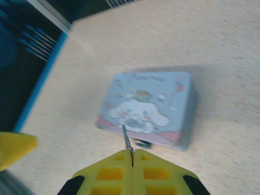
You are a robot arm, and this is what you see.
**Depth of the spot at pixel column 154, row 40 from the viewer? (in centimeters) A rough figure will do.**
45 cm

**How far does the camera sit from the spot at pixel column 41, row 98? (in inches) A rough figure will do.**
26 in

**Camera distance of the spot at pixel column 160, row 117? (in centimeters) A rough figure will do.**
26 cm

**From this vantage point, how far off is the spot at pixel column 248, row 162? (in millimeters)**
239 mm

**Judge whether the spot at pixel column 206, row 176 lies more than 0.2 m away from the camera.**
Yep

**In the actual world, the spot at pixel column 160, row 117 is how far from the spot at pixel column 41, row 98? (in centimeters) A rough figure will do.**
57 cm

